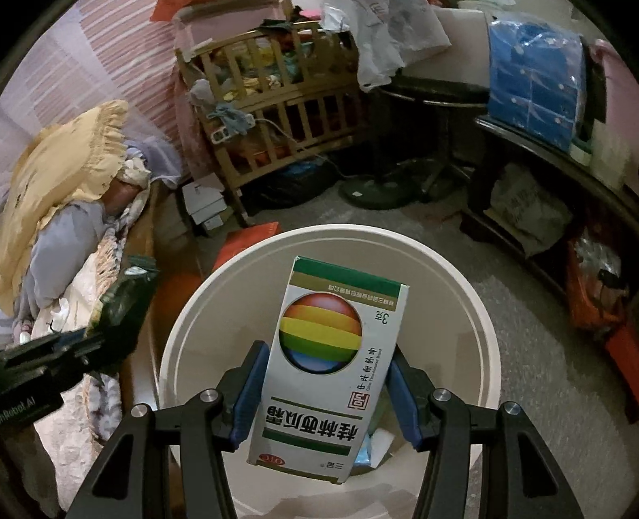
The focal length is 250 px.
Operator: At what distance from the camera does the spot at pixel x=399, y=229 appear? Tell me briefly.
Robot: The spot at pixel x=399, y=229 sits about 89.6 cm away.
Operator: quick check: the spot at pixel x=247, y=424 or the spot at pixel x=149, y=107 closer to cam? Tell me briefly.
Robot: It looks like the spot at pixel x=247, y=424 is nearer.
Operator: What's the depth of the spot at pixel x=287, y=243 in this frame? Tell me briefly.
Robot: The depth is 24.8 cm.
Operator: In this picture, how far from the camera is the spot at pixel x=140, y=352? Tell me briefly.
Robot: 18.8 cm or so.
Operator: Judge whether the spot at pixel x=244, y=75 lies more than 150 cm away from the camera. Yes or no?
Robot: No.
Operator: Distance, the spot at pixel x=247, y=424 to the spot at pixel x=140, y=352? Tell me briefly.
Robot: It comes to 19.6 cm.
Operator: For the log: distance between the spot at pixel x=287, y=243 and the spot at pixel x=257, y=230? Tell me briefly.
Robot: Close to 65.3 cm.
